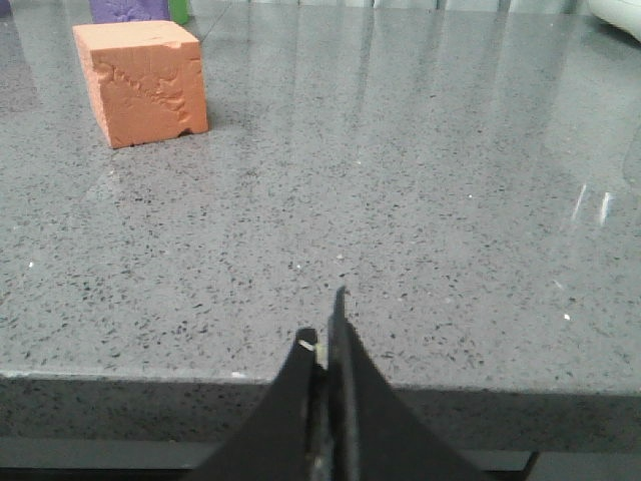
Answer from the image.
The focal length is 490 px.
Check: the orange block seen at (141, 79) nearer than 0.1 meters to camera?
nope
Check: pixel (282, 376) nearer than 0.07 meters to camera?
nope
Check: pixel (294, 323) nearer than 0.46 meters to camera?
yep
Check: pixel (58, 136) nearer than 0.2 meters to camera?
nope
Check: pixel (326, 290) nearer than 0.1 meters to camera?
nope
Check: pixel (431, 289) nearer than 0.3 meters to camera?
yep
